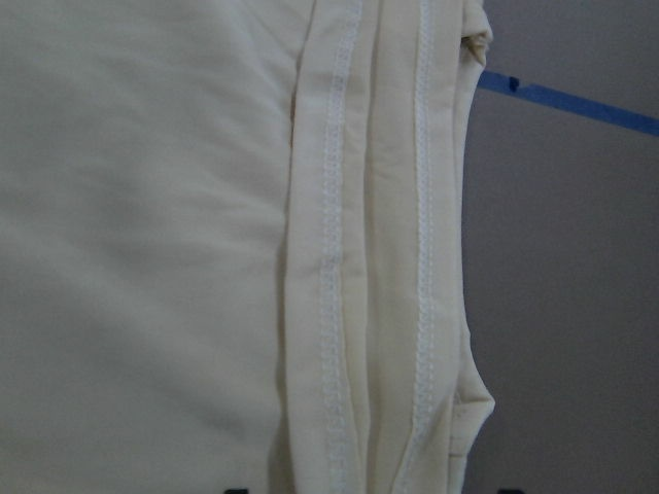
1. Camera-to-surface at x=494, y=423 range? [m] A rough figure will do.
roughly 0.18 meters
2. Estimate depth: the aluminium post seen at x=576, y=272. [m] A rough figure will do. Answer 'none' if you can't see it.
none
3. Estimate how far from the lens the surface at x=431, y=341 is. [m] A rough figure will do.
roughly 0.18 meters
